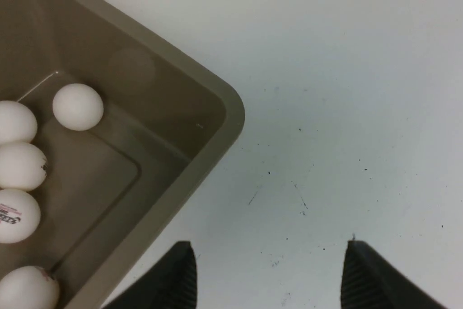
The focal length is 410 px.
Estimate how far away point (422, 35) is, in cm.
51.9
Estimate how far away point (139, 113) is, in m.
0.380
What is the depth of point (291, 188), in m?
0.390
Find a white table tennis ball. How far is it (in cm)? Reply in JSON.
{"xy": [78, 104], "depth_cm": 34.1}
